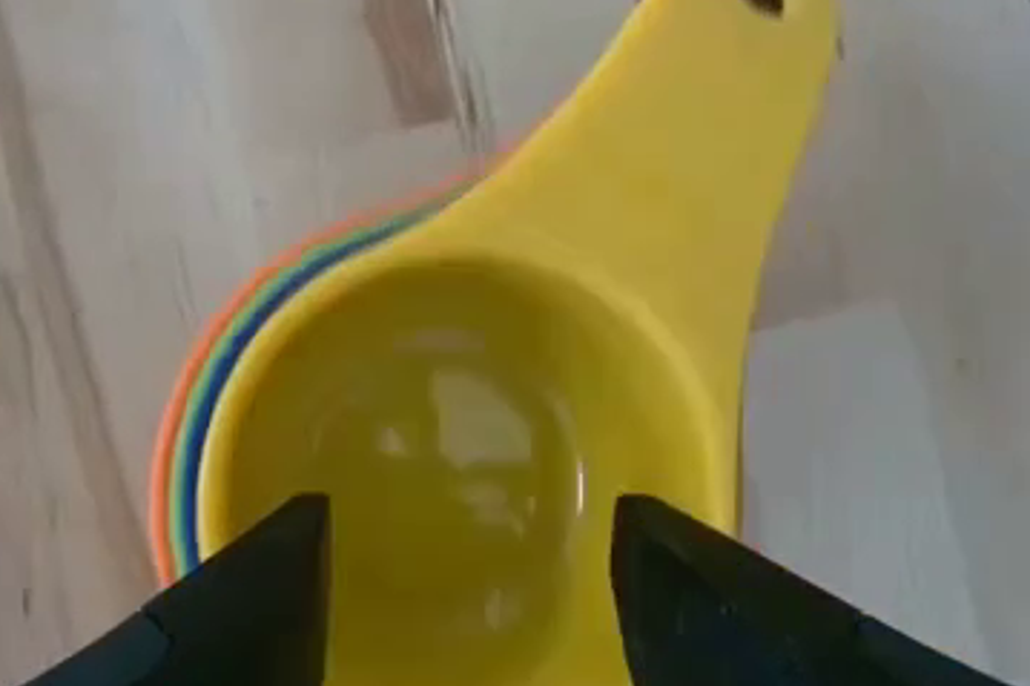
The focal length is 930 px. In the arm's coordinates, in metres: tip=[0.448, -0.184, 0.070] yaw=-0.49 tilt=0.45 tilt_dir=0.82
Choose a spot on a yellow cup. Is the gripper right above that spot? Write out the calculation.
Yellow cup: at (492, 380)
Spot straight below the gripper: (446, 524)
Gap right in the image ≈ 0.007 m
Gap up in the image ≈ 0.021 m
Image right, in the arm's axes = (cos(yaw), sin(yaw)) = (cos(-0.49), sin(-0.49)) = (0.882, -0.471)
Image up, in the arm's axes = (-sin(yaw), cos(yaw)) = (0.471, 0.882)
Move = gap right × image right + gap up × image up = 0.007 × (0.882, -0.471) + 0.021 × (0.471, 0.882) = (0.016, 0.015) m
Goal = tip + move = (0.448, -0.184) + (0.016, 0.015) = (0.464, -0.169) m
Length of the move = √(0.016² + 0.015²) = 0.022 m
Lined up (within 0.02 m)? 0.022 ≥ 0.02, so no
